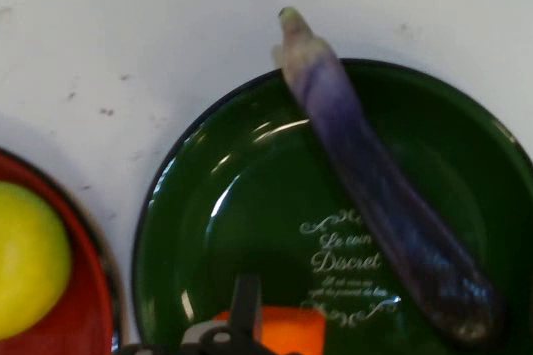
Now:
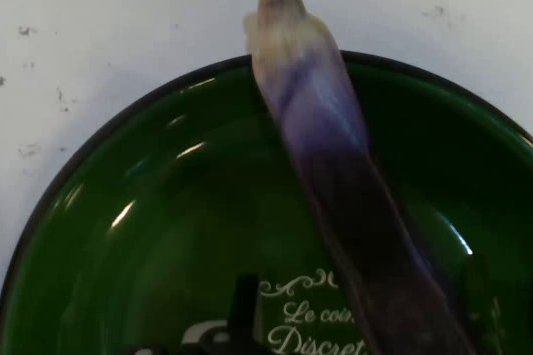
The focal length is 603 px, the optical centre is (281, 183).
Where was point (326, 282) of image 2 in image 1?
[347, 218]
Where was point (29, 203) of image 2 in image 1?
[139, 191]
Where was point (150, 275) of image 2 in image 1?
[227, 229]
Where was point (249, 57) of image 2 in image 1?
[280, 70]
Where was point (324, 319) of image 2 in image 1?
[349, 243]
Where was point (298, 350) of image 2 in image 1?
[333, 267]
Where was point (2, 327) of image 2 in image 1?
[136, 265]
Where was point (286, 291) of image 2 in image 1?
[320, 228]
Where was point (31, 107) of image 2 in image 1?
[133, 127]
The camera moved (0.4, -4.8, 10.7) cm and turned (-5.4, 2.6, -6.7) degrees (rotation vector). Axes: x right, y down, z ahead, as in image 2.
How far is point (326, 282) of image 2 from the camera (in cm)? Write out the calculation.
In image 1: (347, 218)
Lens distortion: small
Corrected for the turn = (347, 218) rotated by (5.4, -2.6, 6.7) degrees = (318, 167)
Parallax in y = 167 - 282 = -115 px
Pixels from centre = 167 - 183 = -16 px
Depth = (focal length · move down - pixels from centre · move ahead) / parallax = (603 · (-4.8) - (-16) · 10.7) / (-115) = (-2894.4 - (-171.2)) / (-115) = -2723.2 / (-115) = 23.7 cm
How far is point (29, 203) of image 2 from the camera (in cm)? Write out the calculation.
In image 1: (139, 191)
Lens distortion: small
Corrected for the turn = (139, 191) rotated by (5.4, -2.6, 6.7) degrees = (113, 115)
Parallax in y = 115 - 203 = -88 px
Pixels from centre = 115 - 183 = -68 px
Depth = (focal length · move down - pixels from centre · move ahead) / parallax = (603 · (-4.8) - (-68) · 10.7) / (-88) = (-2894.4 - (-727.6)) / (-88) = -2166.8 / (-88) = 24.6 cm
